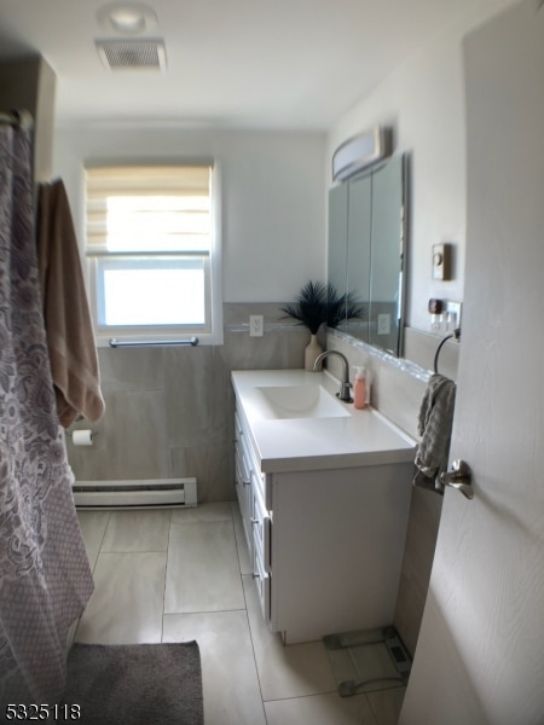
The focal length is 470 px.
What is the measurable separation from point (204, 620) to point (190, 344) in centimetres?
142

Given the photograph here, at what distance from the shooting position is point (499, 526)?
987 mm

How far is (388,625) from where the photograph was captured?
1863mm

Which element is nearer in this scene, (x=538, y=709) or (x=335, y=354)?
(x=538, y=709)

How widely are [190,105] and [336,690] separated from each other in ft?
8.18

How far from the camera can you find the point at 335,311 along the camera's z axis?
258 centimetres

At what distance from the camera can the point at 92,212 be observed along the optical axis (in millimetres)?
2566

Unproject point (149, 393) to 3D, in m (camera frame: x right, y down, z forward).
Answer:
(-0.72, 0.18, 2.73)

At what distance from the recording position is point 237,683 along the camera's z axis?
163 cm

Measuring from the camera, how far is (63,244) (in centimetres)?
159

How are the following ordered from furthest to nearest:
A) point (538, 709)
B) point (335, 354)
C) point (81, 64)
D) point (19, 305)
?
point (335, 354) > point (81, 64) > point (19, 305) > point (538, 709)

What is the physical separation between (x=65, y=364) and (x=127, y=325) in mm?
1190

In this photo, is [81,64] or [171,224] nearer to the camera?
[81,64]

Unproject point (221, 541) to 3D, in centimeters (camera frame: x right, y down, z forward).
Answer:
(-27, 96, 249)

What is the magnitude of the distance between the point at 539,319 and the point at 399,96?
1.31 m

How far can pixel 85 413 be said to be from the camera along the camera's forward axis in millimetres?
1666

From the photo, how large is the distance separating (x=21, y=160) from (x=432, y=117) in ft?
4.37

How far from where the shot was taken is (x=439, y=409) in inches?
52.2

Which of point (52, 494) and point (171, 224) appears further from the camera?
point (171, 224)

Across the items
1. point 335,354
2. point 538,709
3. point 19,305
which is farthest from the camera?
point 335,354

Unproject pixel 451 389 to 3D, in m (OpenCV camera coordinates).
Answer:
(0.51, 0.08, 1.32)

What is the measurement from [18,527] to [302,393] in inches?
56.5

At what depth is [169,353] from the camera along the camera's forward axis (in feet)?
8.87
